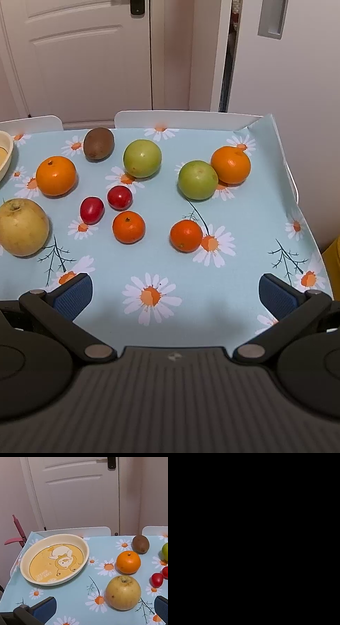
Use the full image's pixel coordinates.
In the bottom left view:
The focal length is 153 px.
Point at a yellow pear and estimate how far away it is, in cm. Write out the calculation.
Position in the image: (123, 592)
Endpoints: (116, 609), (130, 576)
Span in pixels = sqrt((130 - 116)^2 + (609 - 576)^2) = 36 px
Real span ≈ 7.3 cm
Depth = focal length * real span / span in pixels = 153 * 7.3 / 36 = 31.0 cm
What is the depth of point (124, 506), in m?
1.311
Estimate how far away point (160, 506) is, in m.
0.778
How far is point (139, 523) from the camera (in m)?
1.436
